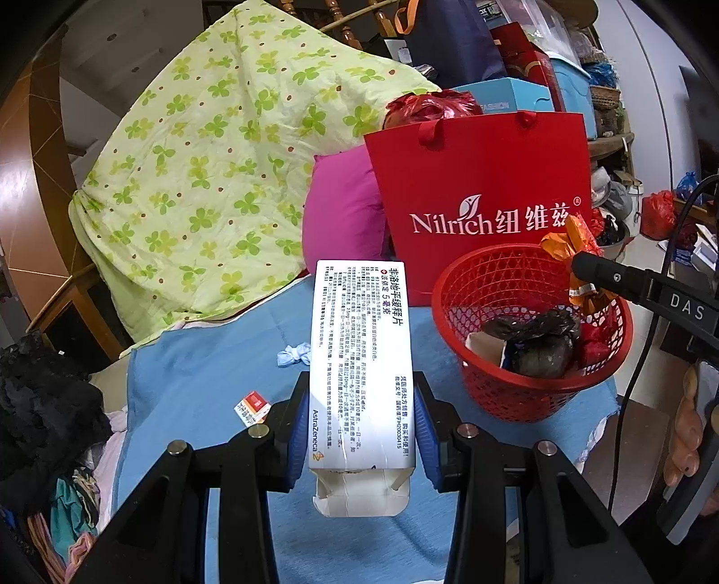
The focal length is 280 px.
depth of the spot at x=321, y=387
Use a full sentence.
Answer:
The distance from the camera to the spot at x=321, y=387 is 4 inches.
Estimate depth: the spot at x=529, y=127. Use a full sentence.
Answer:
The spot at x=529, y=127 sits 10 inches from the camera.
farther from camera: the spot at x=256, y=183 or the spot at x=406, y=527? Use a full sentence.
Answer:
Of the spot at x=256, y=183 and the spot at x=406, y=527, the more distant from the viewpoint is the spot at x=256, y=183.
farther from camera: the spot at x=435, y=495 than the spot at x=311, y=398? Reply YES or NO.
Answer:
YES
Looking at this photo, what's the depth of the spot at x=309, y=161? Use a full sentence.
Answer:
The z-distance from the camera to the spot at x=309, y=161 is 31 inches.
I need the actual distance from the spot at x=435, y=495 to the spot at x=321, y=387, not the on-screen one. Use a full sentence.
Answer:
The distance separating the spot at x=435, y=495 and the spot at x=321, y=387 is roughly 9 inches.
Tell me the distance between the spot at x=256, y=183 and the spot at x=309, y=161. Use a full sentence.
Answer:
The direct distance between the spot at x=256, y=183 and the spot at x=309, y=161 works out to 12 inches.
